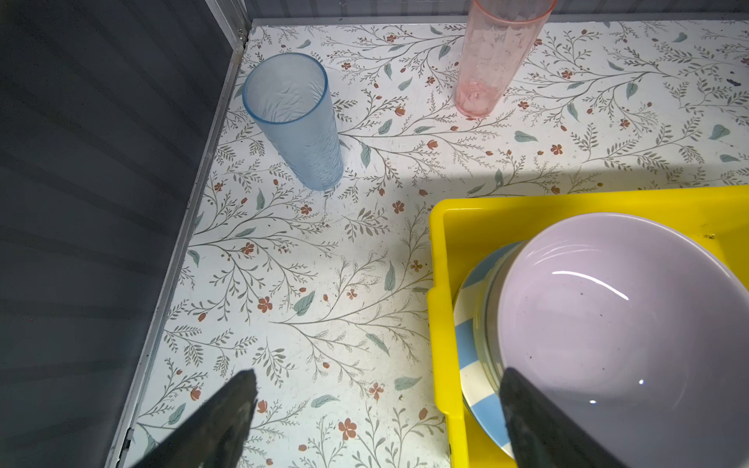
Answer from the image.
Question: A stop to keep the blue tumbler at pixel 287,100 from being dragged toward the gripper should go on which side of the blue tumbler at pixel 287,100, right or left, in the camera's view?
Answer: Right.

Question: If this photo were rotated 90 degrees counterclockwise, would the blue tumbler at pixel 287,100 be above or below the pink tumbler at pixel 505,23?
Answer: Below.

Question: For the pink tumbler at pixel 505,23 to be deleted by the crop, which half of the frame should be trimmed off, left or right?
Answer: Right.

